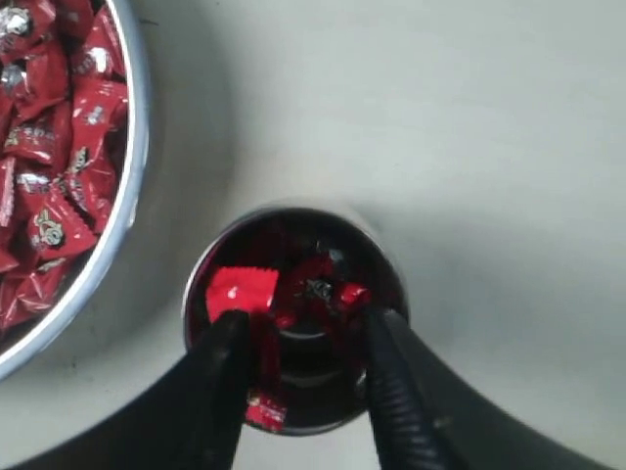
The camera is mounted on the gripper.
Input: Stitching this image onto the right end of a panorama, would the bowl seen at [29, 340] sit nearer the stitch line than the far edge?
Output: yes
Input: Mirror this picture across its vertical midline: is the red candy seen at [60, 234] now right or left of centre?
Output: right
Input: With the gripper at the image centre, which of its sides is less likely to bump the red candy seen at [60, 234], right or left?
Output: right
